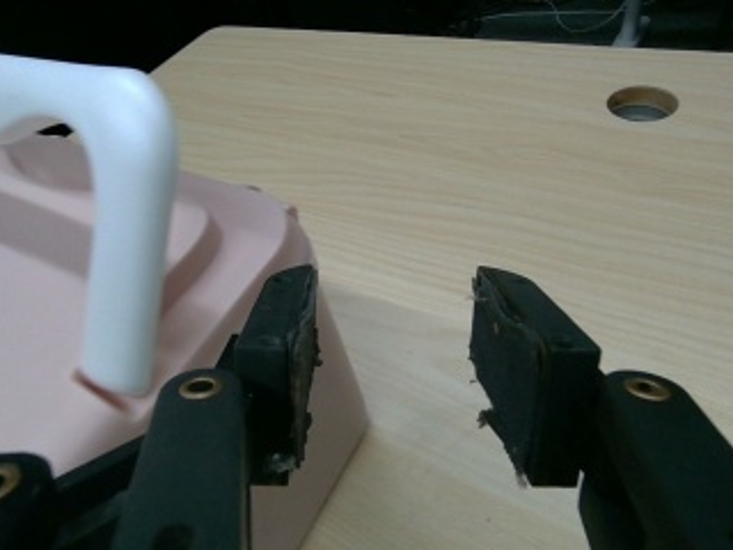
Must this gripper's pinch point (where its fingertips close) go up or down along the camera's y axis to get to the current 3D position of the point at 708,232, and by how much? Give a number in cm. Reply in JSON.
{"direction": "up", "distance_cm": 3.2}

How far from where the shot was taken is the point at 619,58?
43.7 cm

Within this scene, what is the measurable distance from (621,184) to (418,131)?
0.539ft

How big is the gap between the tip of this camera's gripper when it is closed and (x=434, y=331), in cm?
18.5

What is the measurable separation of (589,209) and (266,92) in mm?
345

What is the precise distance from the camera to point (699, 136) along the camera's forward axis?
1.167 ft

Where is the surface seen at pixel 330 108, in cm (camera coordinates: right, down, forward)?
(-3.4, -15.8, 47.1)

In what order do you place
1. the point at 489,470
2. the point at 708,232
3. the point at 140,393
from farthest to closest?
the point at 708,232 → the point at 489,470 → the point at 140,393

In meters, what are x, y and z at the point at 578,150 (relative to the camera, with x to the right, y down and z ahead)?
(0.156, -0.092, 0.370)

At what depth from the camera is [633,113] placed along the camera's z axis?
1.348 feet

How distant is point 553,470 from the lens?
0.079m

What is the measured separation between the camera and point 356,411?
0.788 feet

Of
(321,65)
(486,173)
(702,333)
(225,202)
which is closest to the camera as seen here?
(225,202)

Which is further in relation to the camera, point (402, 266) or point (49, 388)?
point (402, 266)

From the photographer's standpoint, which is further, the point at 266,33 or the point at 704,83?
the point at 266,33

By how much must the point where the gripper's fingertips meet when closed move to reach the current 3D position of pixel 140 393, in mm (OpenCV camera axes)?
(-58, 21, 2)

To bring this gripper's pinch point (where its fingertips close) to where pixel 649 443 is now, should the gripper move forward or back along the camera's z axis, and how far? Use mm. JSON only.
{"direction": "back", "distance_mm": 52}

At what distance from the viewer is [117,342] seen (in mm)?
122

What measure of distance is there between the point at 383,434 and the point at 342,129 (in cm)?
28.6

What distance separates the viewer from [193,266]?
0.484ft

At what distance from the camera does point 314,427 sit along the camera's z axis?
205 mm

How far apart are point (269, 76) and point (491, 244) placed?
0.343m

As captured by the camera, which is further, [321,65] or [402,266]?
[321,65]

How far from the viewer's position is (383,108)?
0.454 meters

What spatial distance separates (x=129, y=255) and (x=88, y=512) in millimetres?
71

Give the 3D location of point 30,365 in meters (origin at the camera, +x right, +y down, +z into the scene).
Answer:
(-0.092, 0.025, 0.133)
